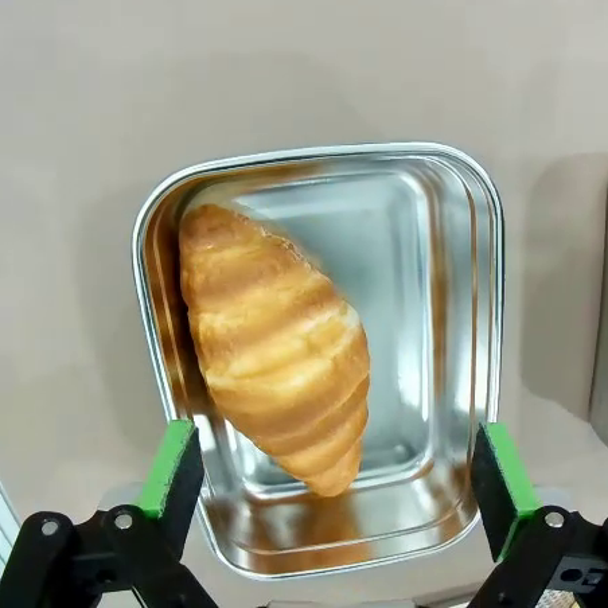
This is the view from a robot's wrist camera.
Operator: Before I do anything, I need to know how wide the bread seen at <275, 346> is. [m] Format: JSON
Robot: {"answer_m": 0.066}
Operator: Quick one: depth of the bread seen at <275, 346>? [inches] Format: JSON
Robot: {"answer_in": 6.9}
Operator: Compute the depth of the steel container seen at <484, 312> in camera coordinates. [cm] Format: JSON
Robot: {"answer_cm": 18.2}
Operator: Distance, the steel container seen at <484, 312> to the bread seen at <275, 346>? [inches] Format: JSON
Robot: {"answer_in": 3.2}
